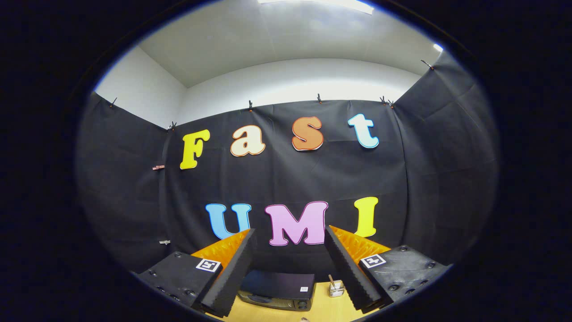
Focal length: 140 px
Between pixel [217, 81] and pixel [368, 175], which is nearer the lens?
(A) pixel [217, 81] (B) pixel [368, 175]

B

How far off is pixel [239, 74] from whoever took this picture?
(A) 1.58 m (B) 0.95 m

A

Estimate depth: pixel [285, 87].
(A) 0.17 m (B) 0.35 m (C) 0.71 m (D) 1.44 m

D

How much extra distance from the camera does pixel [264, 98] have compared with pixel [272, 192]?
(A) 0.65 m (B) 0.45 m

A

